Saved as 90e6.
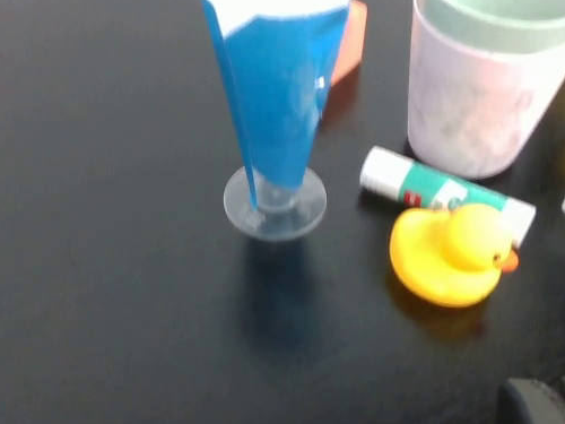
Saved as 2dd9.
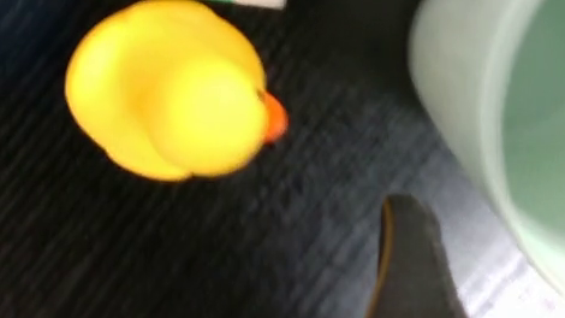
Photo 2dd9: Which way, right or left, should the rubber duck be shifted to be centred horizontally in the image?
Right.
